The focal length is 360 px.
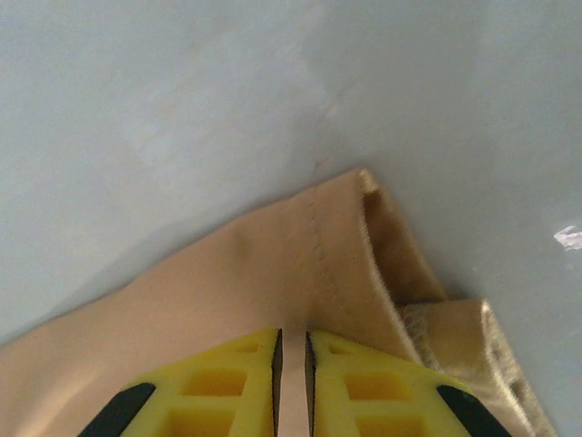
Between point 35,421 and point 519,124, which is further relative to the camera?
point 35,421

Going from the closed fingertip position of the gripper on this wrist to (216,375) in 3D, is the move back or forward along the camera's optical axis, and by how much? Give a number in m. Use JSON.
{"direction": "back", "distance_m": 0.022}

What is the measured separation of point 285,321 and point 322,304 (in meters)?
0.015

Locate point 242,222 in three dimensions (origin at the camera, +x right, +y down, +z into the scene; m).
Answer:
(-0.012, 0.001, 0.090)

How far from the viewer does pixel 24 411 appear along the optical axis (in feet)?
0.513

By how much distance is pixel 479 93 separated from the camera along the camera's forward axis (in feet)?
0.218

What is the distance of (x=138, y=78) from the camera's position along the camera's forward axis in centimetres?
8.2

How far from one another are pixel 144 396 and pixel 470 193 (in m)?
0.074

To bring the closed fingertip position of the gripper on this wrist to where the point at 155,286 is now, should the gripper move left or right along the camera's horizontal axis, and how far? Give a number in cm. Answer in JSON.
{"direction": "left", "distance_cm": 4.2}

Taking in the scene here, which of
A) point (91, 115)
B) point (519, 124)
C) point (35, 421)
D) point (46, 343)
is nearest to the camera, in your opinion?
point (519, 124)

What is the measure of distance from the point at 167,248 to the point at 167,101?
41mm

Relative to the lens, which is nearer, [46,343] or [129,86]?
[129,86]

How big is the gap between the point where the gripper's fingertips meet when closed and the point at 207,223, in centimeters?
4.0

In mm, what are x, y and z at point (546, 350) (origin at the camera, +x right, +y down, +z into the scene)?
(64, 32, 87)

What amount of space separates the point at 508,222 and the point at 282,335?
6.2cm

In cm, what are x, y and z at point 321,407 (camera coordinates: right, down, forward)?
(0.5, 3.2, 6.0)

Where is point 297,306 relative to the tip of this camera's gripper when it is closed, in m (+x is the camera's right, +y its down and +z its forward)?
(0.001, -0.011, -0.002)

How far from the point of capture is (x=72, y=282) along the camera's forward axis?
12.0 cm

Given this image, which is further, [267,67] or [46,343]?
[46,343]

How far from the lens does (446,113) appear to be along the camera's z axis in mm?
69

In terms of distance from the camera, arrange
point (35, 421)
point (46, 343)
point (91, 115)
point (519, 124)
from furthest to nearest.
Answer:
1. point (35, 421)
2. point (46, 343)
3. point (91, 115)
4. point (519, 124)

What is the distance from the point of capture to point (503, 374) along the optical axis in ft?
0.286

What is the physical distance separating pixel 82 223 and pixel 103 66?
0.048 m

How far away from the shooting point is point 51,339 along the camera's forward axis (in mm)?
134

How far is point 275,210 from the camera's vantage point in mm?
87

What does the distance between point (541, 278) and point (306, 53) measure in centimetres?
7.1

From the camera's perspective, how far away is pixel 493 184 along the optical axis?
2.88 inches
